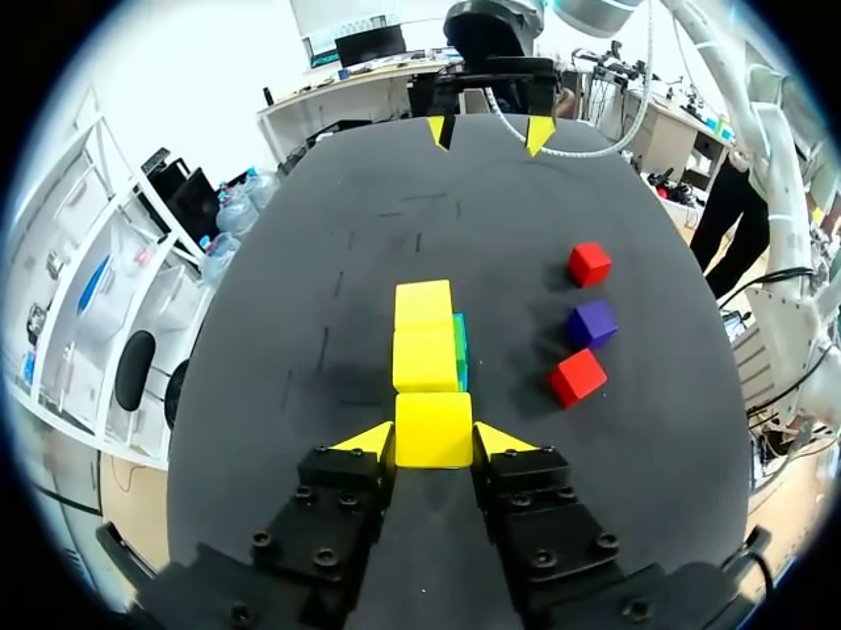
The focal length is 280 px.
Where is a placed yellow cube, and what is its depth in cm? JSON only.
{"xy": [422, 302], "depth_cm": 15.0}
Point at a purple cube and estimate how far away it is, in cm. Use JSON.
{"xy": [591, 327], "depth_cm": 19.2}
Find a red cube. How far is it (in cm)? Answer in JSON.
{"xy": [580, 374], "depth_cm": 17.6}
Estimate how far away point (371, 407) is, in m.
0.213
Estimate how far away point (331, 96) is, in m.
2.106
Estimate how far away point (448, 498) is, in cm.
17.1
